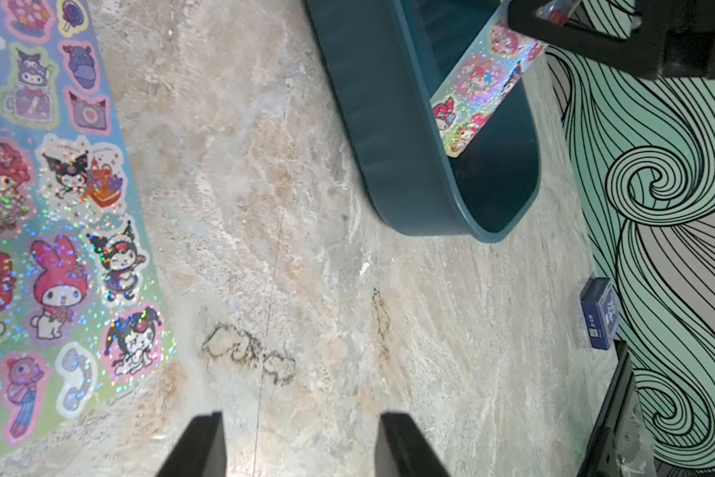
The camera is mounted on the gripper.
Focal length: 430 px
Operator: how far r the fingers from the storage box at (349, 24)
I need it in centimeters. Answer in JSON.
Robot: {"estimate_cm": 21.1}
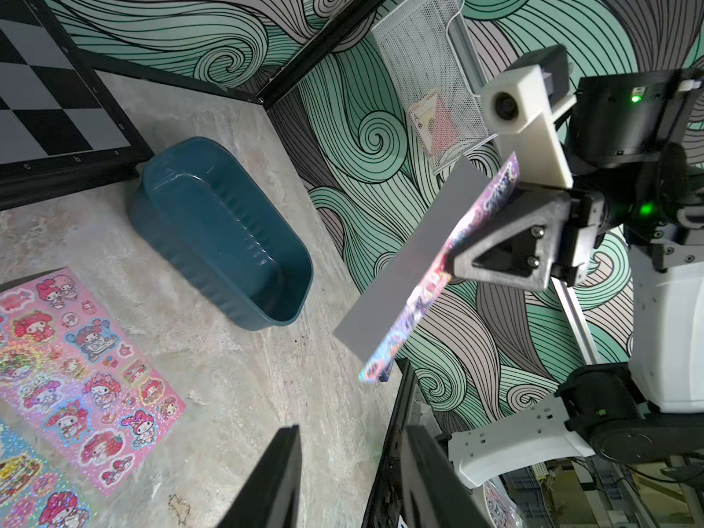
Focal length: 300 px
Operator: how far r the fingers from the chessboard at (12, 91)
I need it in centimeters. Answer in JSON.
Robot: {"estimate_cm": 38.8}
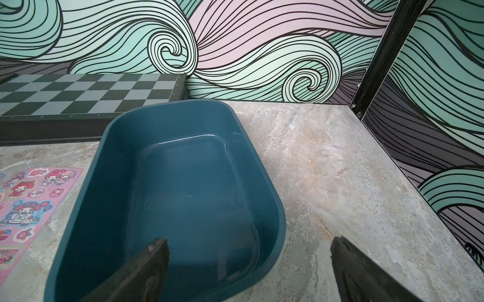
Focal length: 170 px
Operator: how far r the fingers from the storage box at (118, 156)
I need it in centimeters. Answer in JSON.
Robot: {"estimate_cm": 22.1}
